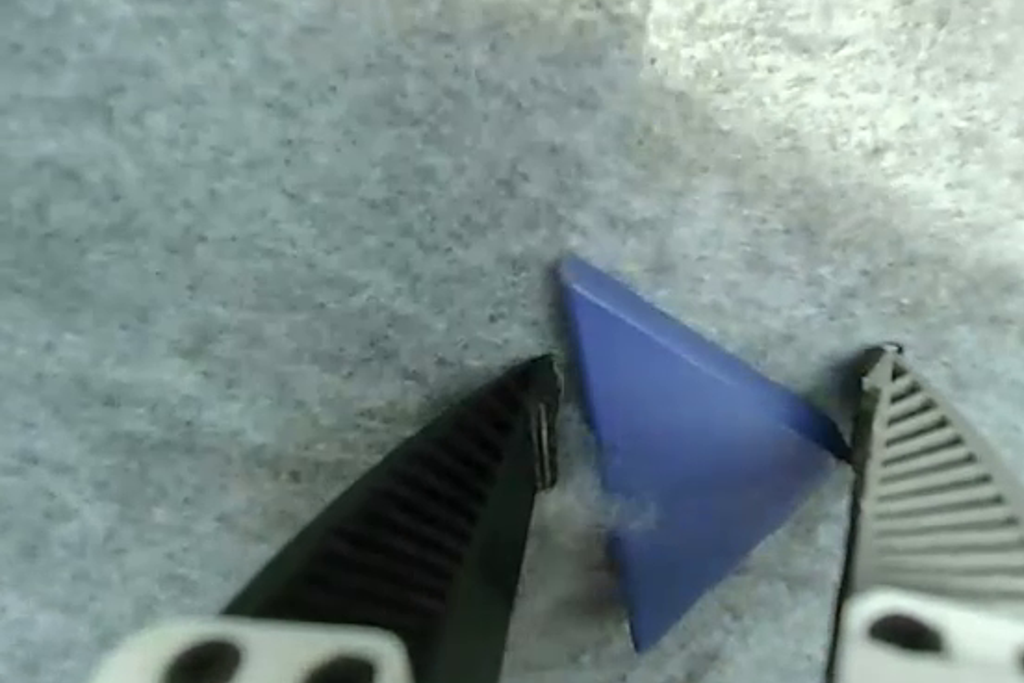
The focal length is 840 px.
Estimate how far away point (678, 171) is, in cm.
10.6
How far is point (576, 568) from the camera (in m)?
0.13
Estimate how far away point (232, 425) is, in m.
0.12
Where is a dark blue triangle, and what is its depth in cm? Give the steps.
Location: (694, 453)
Opposite edges: (595, 455), (812, 403)
Apparent size = √((812 - 595)² + (455 - 403)²) = 223 px
Physical size ≈ 3.1 cm
Depth = focal length · physical size / apparent size = 840 · 3.1 / 223 = 11.7 cm
